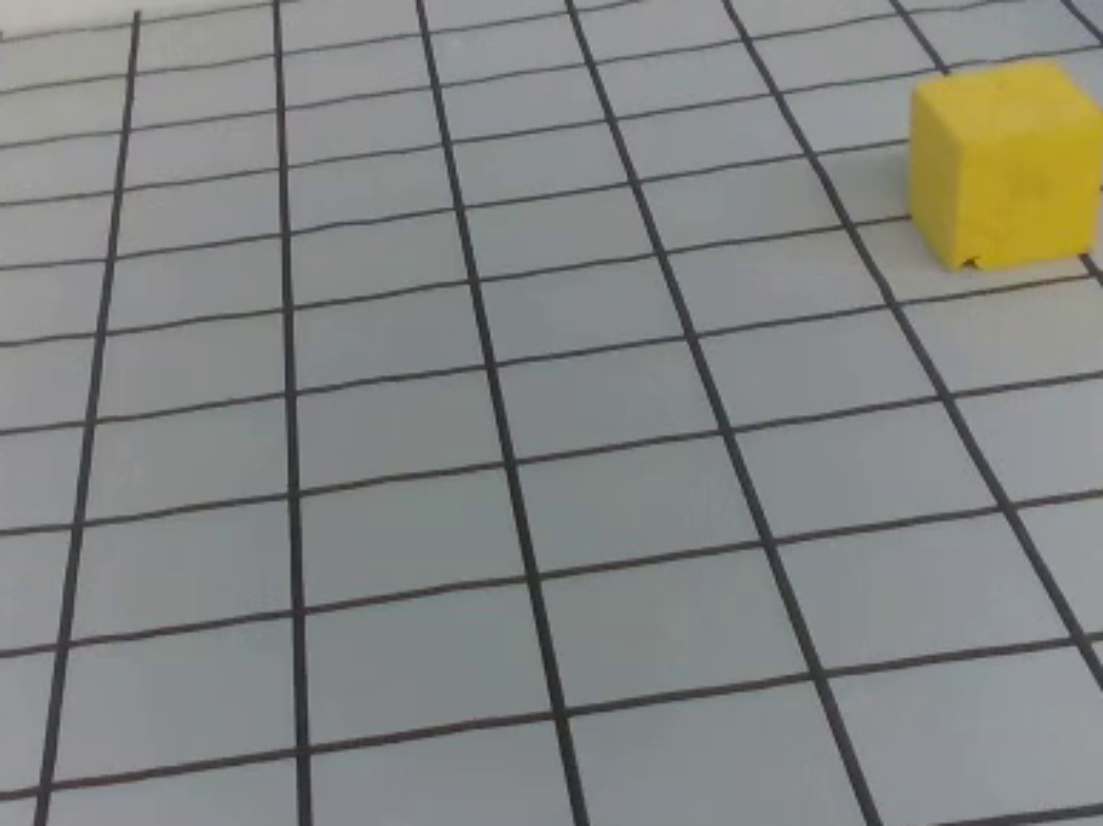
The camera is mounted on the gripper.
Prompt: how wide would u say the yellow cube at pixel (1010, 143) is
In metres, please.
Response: 0.045

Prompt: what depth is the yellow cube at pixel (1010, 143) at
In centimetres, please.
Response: 39.9

